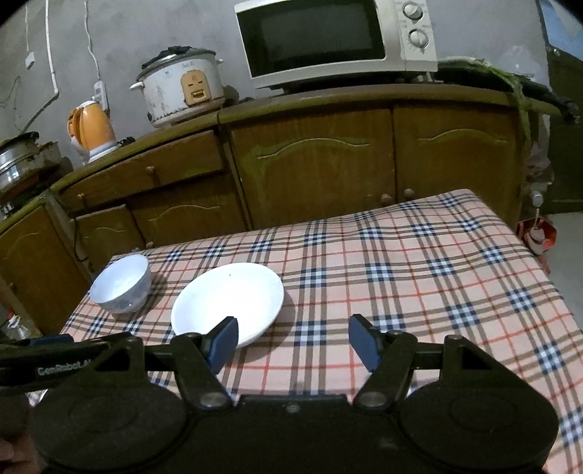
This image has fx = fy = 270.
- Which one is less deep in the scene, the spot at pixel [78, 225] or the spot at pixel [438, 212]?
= spot at pixel [438, 212]
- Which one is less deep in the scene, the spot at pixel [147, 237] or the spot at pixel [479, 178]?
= spot at pixel [479, 178]
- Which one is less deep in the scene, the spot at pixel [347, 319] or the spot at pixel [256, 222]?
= spot at pixel [347, 319]
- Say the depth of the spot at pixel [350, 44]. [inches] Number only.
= 19.0
